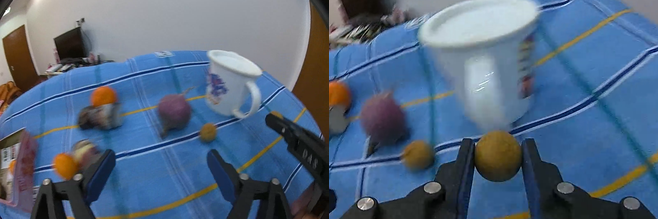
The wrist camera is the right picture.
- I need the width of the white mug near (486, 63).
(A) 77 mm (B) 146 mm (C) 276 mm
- (A)
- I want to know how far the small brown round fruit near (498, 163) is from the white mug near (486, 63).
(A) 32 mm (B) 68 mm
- (B)
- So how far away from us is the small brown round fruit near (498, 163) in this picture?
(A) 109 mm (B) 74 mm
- (A)
